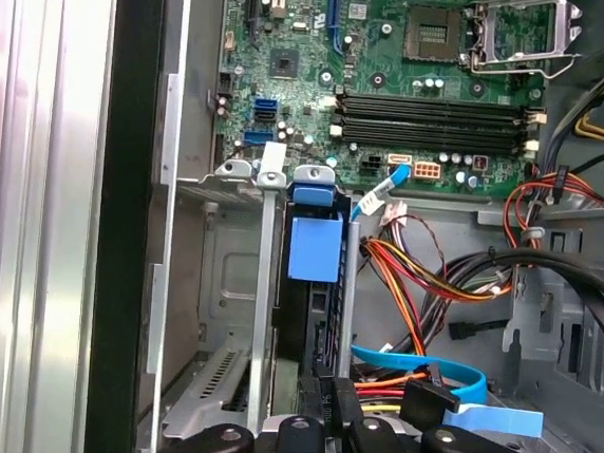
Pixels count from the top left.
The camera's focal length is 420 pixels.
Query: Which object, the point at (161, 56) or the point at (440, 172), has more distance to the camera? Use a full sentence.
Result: Between the point at (161, 56) and the point at (440, 172), the more distant from the lens is the point at (440, 172).
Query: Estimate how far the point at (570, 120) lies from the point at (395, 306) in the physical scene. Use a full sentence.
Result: The point at (570, 120) lies at a distance from the point at (395, 306) of about 18.8 centimeters.
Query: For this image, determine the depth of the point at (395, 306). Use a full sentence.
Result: Along the camera's viewing axis, the point at (395, 306) is 33.3 centimeters out.
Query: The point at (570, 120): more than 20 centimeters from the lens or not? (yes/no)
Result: Yes.
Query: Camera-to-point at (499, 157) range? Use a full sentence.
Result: From the lens, the point at (499, 157) is about 31.9 centimeters away.
